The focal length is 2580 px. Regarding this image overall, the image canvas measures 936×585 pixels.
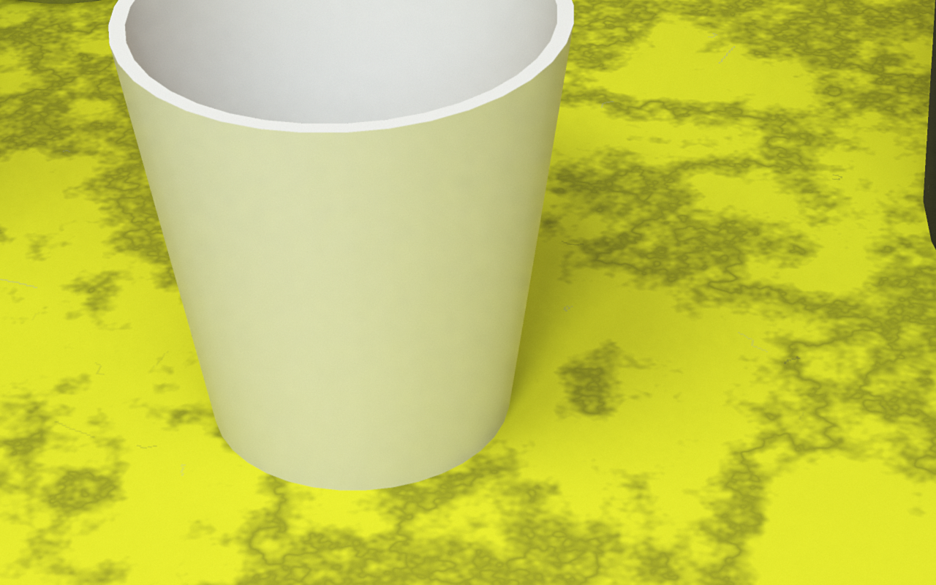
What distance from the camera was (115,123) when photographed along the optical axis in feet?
2.033

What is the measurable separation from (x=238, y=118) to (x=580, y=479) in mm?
107

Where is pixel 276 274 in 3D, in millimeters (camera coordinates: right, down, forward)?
(-34, -3, 465)

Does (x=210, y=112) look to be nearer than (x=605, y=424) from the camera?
Yes

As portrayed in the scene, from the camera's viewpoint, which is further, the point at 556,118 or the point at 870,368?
the point at 870,368

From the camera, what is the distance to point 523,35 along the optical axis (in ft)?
1.632

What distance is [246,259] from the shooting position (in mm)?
465

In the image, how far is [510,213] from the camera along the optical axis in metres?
0.473

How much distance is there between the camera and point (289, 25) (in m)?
0.516

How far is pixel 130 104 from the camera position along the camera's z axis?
0.467m

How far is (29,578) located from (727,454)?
0.137 m

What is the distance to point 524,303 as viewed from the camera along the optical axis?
50.3cm

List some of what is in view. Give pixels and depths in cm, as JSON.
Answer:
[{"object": "cup", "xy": [351, 227], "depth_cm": 45.5}]

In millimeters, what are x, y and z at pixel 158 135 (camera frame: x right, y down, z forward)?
(-55, -28, 461)

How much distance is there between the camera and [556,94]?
1.545 ft

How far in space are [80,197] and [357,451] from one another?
13.1 cm

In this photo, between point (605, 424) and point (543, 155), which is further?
point (605, 424)

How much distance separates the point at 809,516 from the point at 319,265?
107 millimetres
